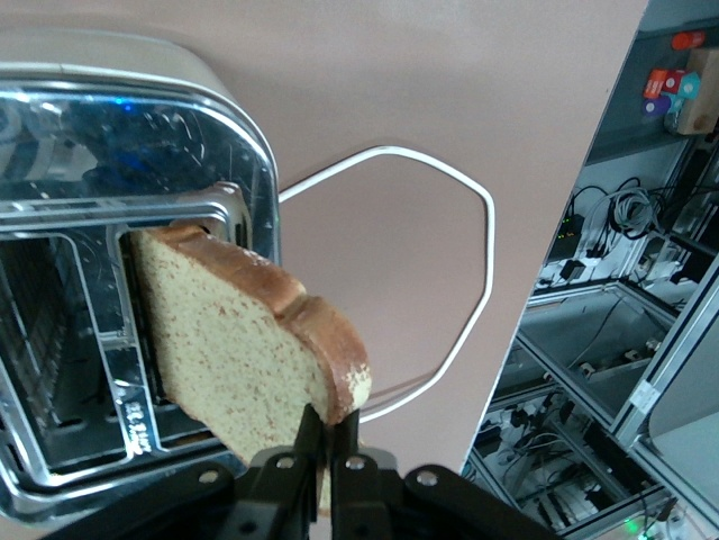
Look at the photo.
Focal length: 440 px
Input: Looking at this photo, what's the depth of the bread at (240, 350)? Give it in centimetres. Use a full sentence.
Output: The scene depth at the bread at (240, 350) is 16 centimeters.
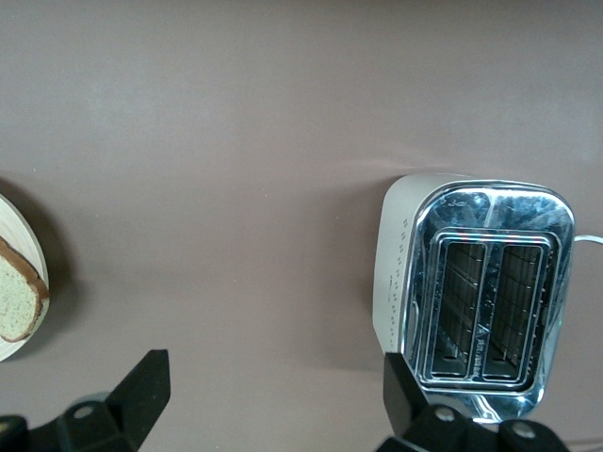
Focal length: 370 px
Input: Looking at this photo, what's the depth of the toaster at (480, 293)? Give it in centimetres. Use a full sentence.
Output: The scene depth at the toaster at (480, 293) is 35 centimeters.
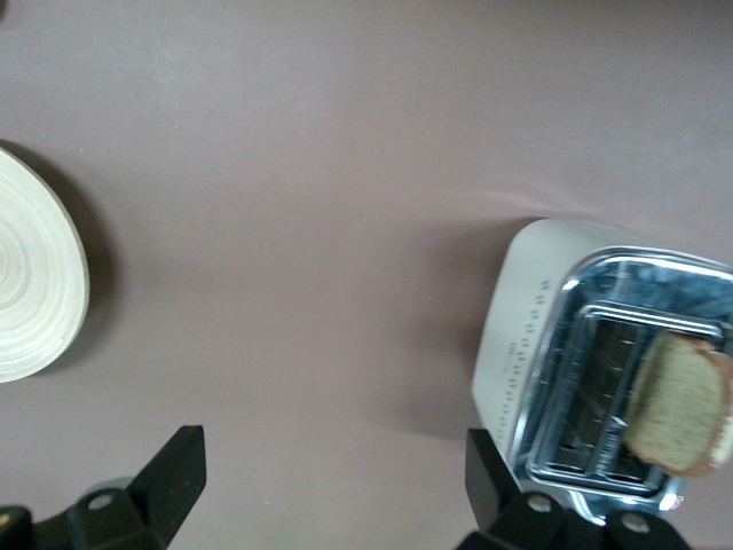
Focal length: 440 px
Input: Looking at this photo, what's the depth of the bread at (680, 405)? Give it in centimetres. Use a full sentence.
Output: The scene depth at the bread at (680, 405) is 33 centimeters.
